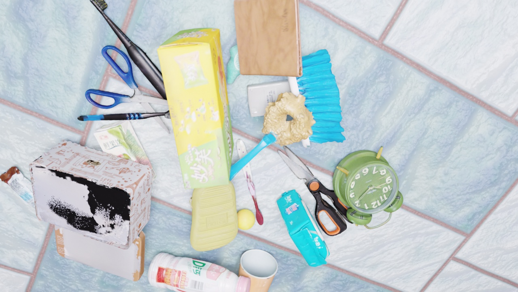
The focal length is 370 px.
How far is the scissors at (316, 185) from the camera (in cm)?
72.6
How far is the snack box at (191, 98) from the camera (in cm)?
56.8
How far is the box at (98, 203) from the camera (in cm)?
66.0
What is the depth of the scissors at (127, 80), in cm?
61.1
